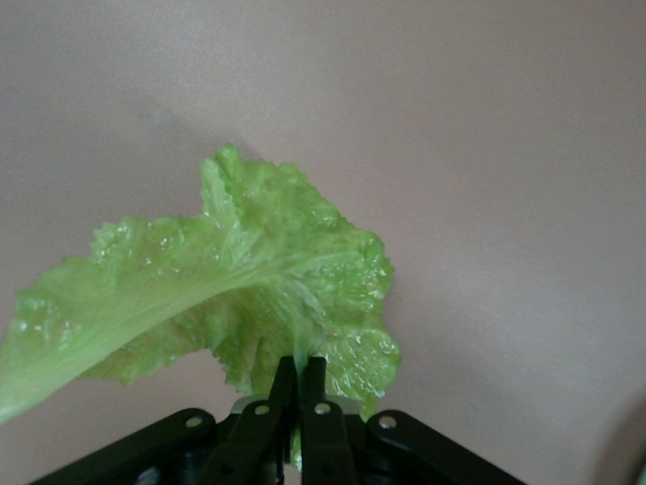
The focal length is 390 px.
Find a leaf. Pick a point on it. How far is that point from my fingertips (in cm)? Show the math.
Where the fingertips would meet: at (301, 394), depth ≈ 16.4 cm
Leaf: at (252, 293), depth ≈ 15.2 cm
Ahead = object depth - fingertip depth = 15.2 - 16.4 = -1.2 cm
Right of the fingertips ≈ -1.8 cm
Down from the fingertips ≈ -4.4 cm
Distance = √(ahead² + right² + down²) = √((-1.2)² + (-1.8)² + (-4.4)²) = 4.9 cm
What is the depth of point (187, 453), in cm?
10.5
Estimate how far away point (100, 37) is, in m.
0.232
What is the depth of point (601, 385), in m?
0.276
